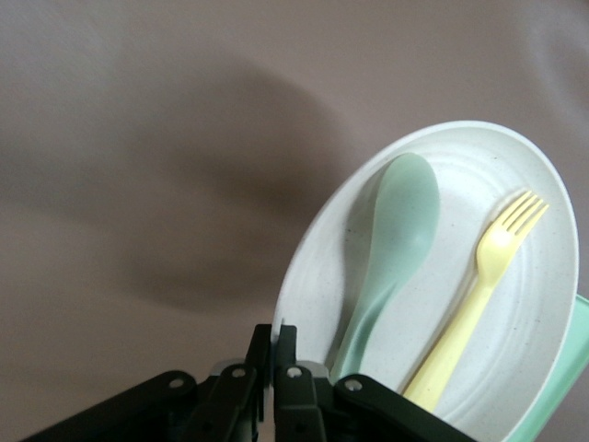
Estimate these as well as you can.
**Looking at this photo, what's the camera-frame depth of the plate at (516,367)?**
Depth: 22.8 cm.

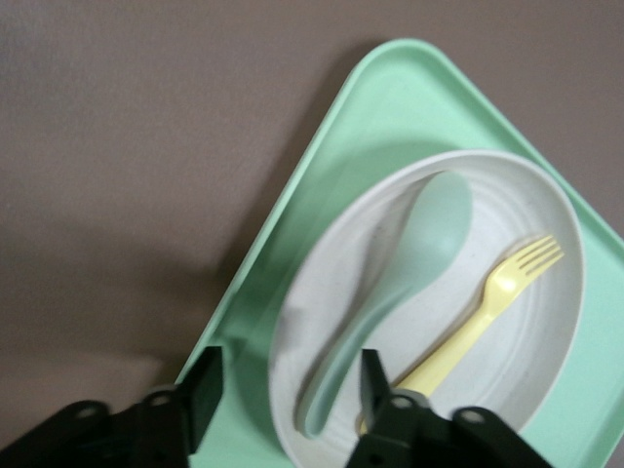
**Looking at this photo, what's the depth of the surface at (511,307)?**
Depth: 23.0 cm.

